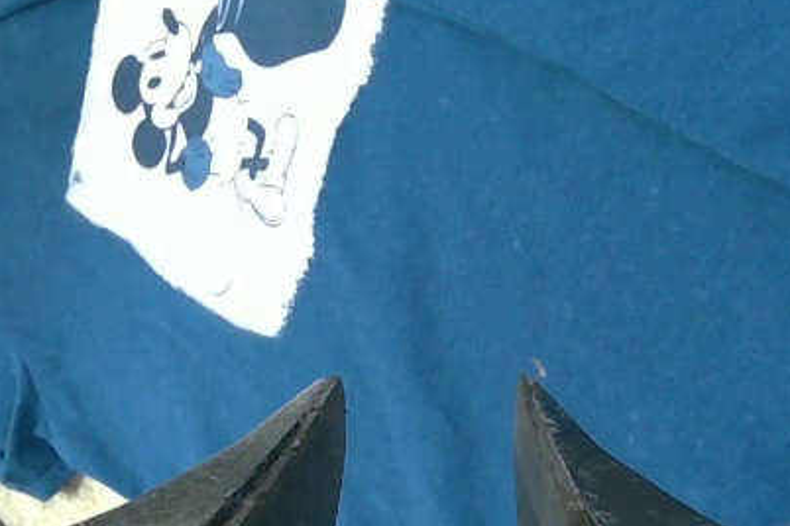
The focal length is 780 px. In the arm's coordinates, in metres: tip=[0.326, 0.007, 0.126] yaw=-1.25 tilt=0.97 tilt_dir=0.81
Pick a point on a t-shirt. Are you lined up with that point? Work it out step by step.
T-shirt: pixel (677, 130)
Spot straight below the gripper: (643, 343)
Gap right in the image ≈ 0.013 m
Gap up in the image ≈ 0.064 m
Image right, in the arm's axes = (cos(yaw), sin(yaw)) = (cos(-1.25), sin(-1.25)) = (0.315, -0.949)
Image up, in the arm's axes = (-sin(yaw), cos(yaw)) = (0.949, 0.315)
Move = gap right * image right + gap up * image up = 0.013 * (0.315, -0.949) + 0.064 * (0.949, 0.315) = (0.065, 0.008) m
Target = tip + move = (0.326, 0.007) + (0.065, 0.008) = (0.391, 0.015) m
Length of the move = sqrt(0.065^2 + 0.008^2) = 0.065 m
Lined up (within 0.02 m)? 0.065 >= 0.02, so no
